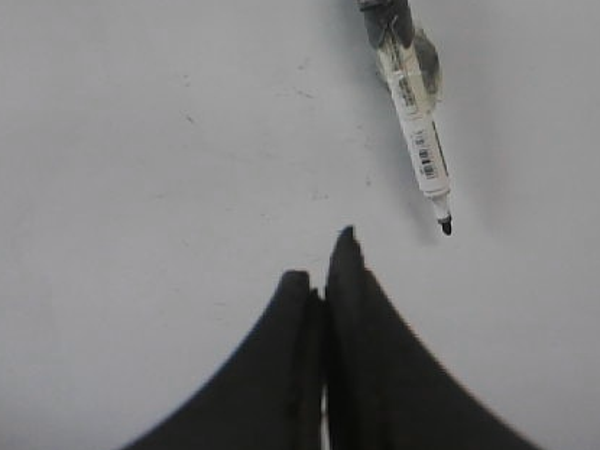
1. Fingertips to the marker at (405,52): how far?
8.1 inches
